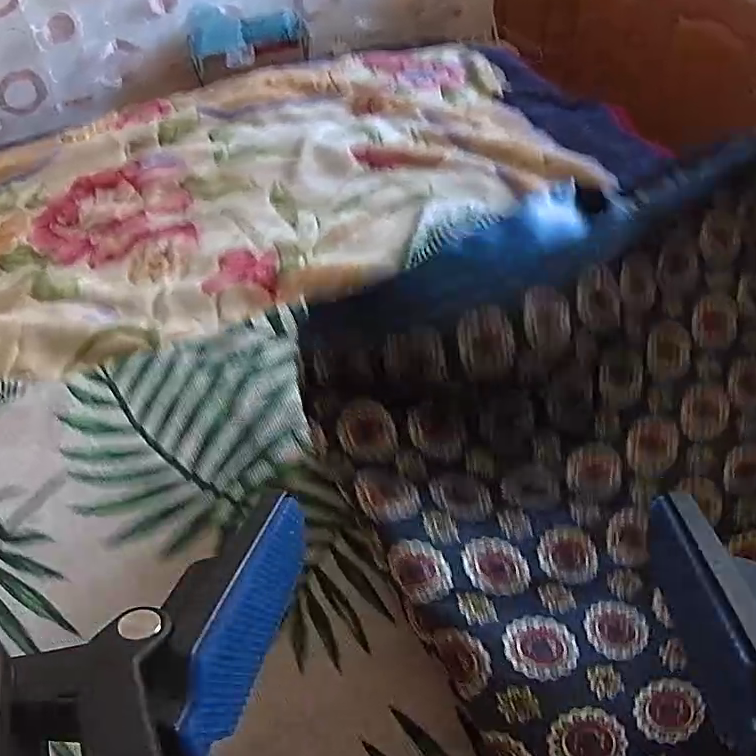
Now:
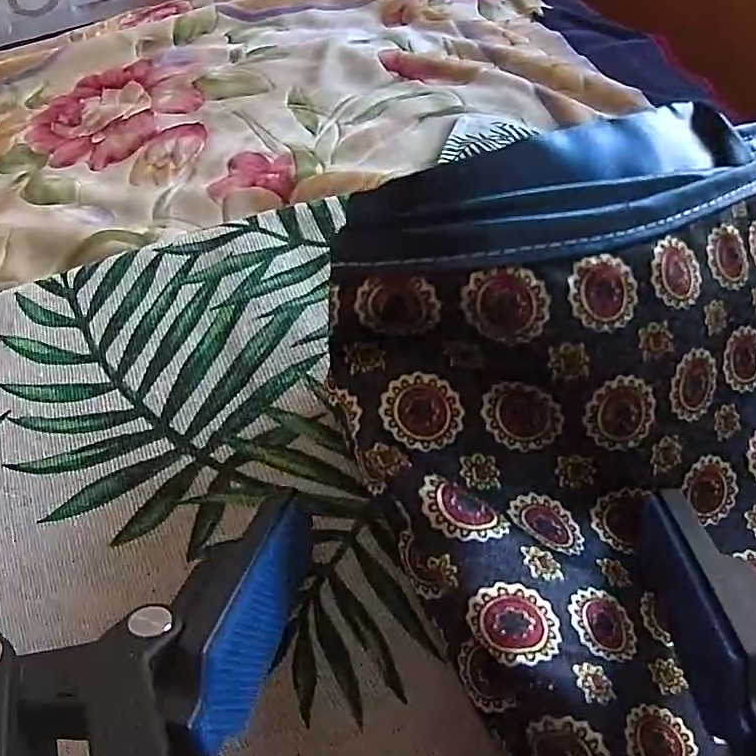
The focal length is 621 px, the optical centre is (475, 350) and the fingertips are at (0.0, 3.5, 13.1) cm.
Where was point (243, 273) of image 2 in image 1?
[242, 361]
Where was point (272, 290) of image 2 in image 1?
[266, 372]
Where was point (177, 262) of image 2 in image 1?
[191, 355]
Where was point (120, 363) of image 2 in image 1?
[155, 431]
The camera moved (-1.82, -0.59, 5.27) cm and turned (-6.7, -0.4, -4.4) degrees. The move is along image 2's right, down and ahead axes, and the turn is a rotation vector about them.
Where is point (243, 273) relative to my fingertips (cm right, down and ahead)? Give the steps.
Same point in image 1: (242, 361)
Lens distortion: small
Without the rotation = (242, 361) rotated by (6.7, 0.4, 4.4) degrees = (248, 270)
Disparity in x = 248 - 243 = 5 px, too small to triangulate
Estimated depth ≈ 15.6 cm
Right of the camera ≈ -6.2 cm
Down from the camera ≈ -2.1 cm
From the fingertips = (right, down, depth) - fingertips = (-6.2, -2.1, 15.6) - (0.0, 3.5, 13.1) = (-6.2, -5.6, 2.5) cm
Would the fingertips close on that exact spot? no
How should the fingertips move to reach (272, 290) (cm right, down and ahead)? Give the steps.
Same point in image 1: (266, 372)
Lens distortion: small
Without the rotation = (266, 372) rotated by (6.7, 0.4, 4.4) degrees = (272, 283)
Disparity in y = 283 - 290 = -7 px, too small to triangulate
Estimated depth ≈ 15.3 cm
Right of the camera ≈ -5.2 cm
Down from the camera ≈ -1.5 cm
From the fingertips = (right, down, depth) - fingertips = (-5.2, -1.5, 15.3) - (0.0, 3.5, 13.1) = (-5.2, -5.0, 2.2) cm
Would the fingertips close on that exact spot? no
